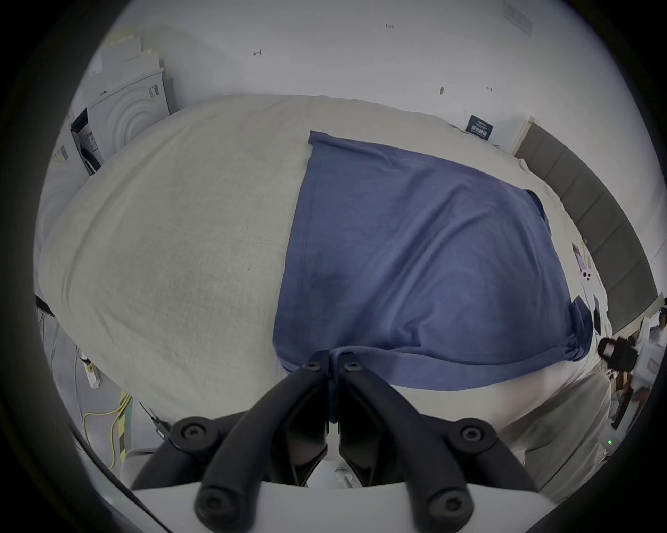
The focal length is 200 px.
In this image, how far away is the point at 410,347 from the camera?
16.1 cm

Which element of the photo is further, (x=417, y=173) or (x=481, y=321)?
(x=417, y=173)

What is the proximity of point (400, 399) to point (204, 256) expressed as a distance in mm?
222

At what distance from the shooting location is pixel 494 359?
161mm

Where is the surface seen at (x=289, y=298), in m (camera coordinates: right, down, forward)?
(-0.041, 0.029, 0.178)

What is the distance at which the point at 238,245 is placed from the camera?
0.202 meters

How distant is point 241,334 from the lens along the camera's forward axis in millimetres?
155

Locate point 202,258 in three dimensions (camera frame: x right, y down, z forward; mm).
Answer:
(-147, -10, 188)

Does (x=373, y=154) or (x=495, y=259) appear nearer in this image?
(x=495, y=259)

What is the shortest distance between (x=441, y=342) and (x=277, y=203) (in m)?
0.252

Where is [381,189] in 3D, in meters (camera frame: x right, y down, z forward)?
(0.072, -0.119, 0.280)

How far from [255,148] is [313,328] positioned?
0.349 meters

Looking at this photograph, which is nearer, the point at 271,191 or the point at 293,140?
the point at 271,191

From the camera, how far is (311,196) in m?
0.254

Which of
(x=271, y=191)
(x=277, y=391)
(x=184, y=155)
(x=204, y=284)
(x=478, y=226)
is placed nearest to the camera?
(x=277, y=391)

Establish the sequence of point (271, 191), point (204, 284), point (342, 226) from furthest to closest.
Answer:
point (271, 191), point (342, 226), point (204, 284)

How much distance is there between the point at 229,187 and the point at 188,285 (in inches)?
6.30

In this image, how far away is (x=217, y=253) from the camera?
0.194 metres

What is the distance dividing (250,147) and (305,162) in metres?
0.129

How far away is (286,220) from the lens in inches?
8.96

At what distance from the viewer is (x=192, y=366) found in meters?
0.131

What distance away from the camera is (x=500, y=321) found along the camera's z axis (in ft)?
0.609

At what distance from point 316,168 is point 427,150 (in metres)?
0.320
